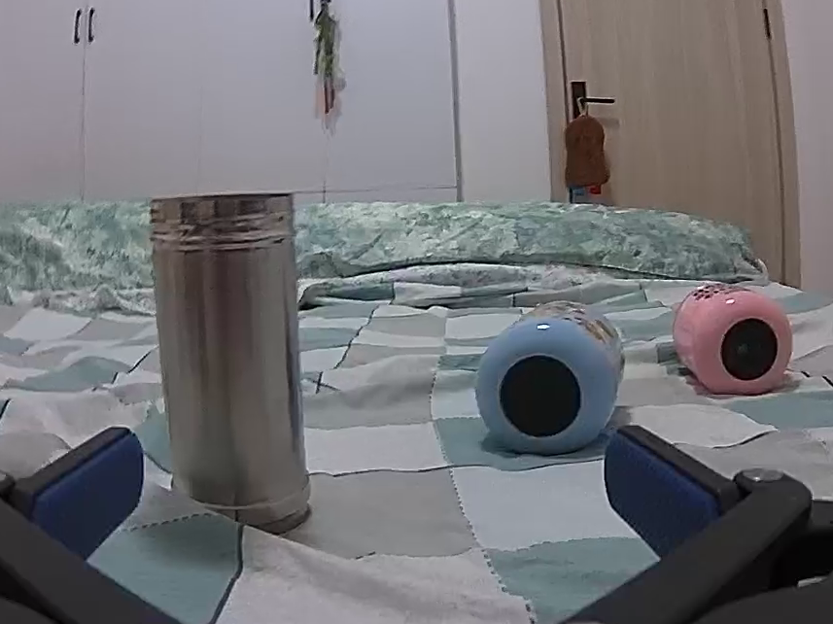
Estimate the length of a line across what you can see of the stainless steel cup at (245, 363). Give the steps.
True size ≈ 6.1 cm
Edge pixels: (160, 369), (299, 360)
Apparent size = √((299 - 160)² + (369 - 360)²) = 139 px
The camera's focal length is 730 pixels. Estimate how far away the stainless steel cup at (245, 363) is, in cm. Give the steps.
Distance = focal length · true size / apparent size = 730 · 6.1 / 139 = 32.0 cm
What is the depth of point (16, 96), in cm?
243.6
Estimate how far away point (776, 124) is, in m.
2.320
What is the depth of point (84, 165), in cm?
242.3
